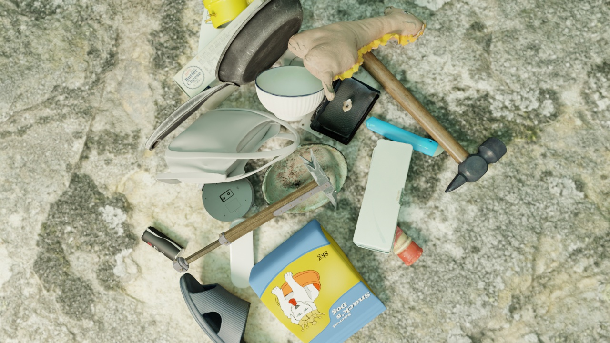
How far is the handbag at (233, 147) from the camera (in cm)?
73.0
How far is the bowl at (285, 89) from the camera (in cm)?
73.3
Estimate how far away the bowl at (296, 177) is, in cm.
77.3
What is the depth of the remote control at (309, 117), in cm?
82.3
